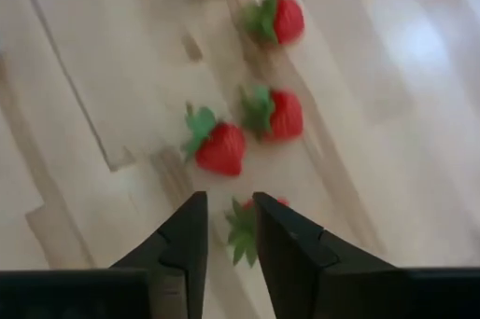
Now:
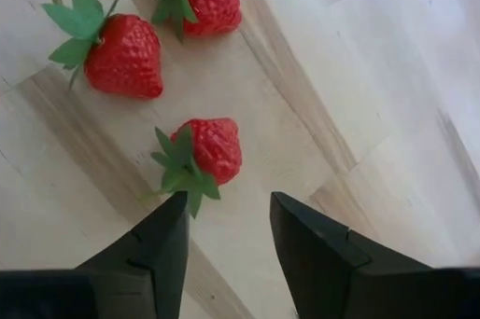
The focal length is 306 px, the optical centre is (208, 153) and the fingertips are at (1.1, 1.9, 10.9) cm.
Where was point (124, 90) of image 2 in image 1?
[217, 170]
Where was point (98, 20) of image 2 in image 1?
[211, 125]
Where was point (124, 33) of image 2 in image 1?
[226, 135]
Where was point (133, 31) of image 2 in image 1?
[231, 135]
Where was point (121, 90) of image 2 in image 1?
[215, 169]
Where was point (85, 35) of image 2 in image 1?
[201, 133]
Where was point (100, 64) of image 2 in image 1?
[206, 151]
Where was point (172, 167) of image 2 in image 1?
[238, 227]
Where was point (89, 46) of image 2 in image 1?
[202, 139]
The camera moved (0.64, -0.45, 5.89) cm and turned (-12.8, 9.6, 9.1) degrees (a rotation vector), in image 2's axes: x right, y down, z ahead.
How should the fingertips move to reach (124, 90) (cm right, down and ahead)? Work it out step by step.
Same point in image 1: (217, 170)
Lens distortion: small
Without the rotation = (217, 170) rotated by (12.8, -9.6, -9.1) degrees = (162, 104)
Shift in x = 162 − 124 = 38 px
Pixels from centre = 162 − 208 = -46 px
Depth = (focal length × move right − pixels from centre × move ahead) ÷ shift = (306 × 0.64 − (-46) × 5.89) ÷ 38 = (195.84 − (-270.94)) ÷ 38 = 466.78 ÷ 38 = 12.3 cm
Right of the camera = (x − centre x) × depth ÷ focal length = (124 − 208) × 12.3 ÷ 306 = -3.4 cm
Down from the camera = (y − centre y) × depth ÷ focal length = (90 − 153) × 12.3 ÷ 306 = -2.5 cm
Offset = (right, down, depth) − fingertips = (-3.4, -2.5, 12.3) − (1.1, 1.9, 10.9) = (-4.5, -4.4, 1.4) cm
Would the fingertips close on that exact spot? no
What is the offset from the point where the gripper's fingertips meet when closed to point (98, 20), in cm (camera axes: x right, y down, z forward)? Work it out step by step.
Same point in image 1: (211, 125)
Lens distortion: small
Without the rotation = (211, 125) rotated by (12.8, -9.6, -9.1) degrees = (148, 57)
Shift in x = 148 − 98 = 50 px
Pixels from centre = 148 − 208 = -60 px
Depth = (focal length × move right − pixels from centre × move ahead) ÷ shift = (306 × 0.64 − (-60) × 5.89) ÷ 50 = (195.84 − (-353.4)) ÷ 50 = 549.24 ÷ 50 = 11.0 cm
Right of the camera = (x − centre x) × depth ÷ focal length = (98 − 208) × 11.0 ÷ 306 = -4.0 cm
Down from the camera = (y − centre y) × depth ÷ focal length = (20 − 153) × 11.0 ÷ 306 = -4.8 cm
Offset = (right, down, depth) − fingertips = (-4.0, -4.8, 11.0) − (1.1, 1.9, 10.9) = (-5.1, -6.7, 0.1) cm
Would the fingertips close on that exact spot? no
